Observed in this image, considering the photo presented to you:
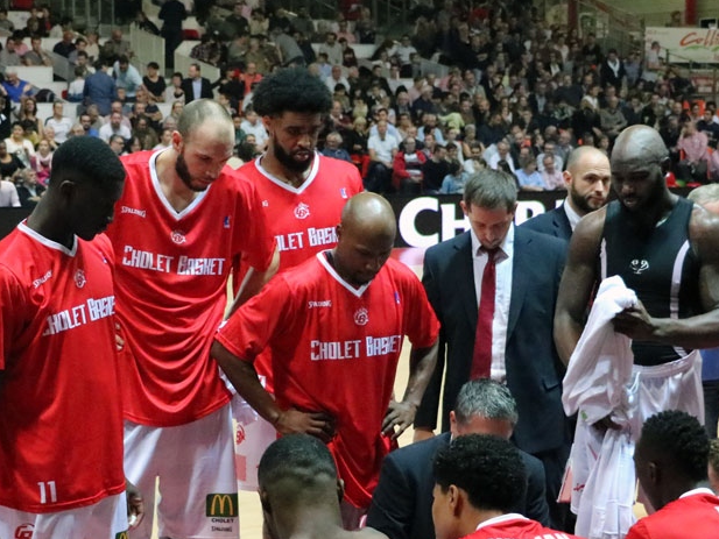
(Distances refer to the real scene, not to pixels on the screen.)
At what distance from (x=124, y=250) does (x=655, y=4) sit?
31682mm

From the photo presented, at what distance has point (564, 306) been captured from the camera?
5.45m

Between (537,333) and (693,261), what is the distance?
68 cm

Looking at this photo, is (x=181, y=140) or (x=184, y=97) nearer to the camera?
(x=181, y=140)

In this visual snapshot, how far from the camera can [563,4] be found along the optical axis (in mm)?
35123

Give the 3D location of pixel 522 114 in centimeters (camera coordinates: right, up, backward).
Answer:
(284, 269, -2505)

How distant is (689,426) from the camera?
4.09m

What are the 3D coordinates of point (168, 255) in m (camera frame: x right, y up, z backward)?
(-0.69, 0.05, -5.25)

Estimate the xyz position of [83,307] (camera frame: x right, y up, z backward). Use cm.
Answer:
(-82, -11, -431)

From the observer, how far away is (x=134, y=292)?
5.28 meters

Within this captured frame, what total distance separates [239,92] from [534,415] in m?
18.0

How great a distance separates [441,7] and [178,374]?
85.0ft

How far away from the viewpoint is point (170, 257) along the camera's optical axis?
207 inches

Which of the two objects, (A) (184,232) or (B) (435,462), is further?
(A) (184,232)

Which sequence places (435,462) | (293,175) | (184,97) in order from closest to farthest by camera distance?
(435,462) → (293,175) → (184,97)

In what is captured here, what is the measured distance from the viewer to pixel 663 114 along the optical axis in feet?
88.9

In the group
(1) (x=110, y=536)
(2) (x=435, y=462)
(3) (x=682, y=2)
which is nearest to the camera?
(2) (x=435, y=462)

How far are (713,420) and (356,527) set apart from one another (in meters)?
3.06

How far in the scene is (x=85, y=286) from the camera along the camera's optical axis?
170 inches

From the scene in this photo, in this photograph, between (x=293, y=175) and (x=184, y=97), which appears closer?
(x=293, y=175)

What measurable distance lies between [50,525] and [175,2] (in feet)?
73.7

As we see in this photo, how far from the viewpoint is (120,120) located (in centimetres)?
1975

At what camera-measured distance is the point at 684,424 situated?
4.09m
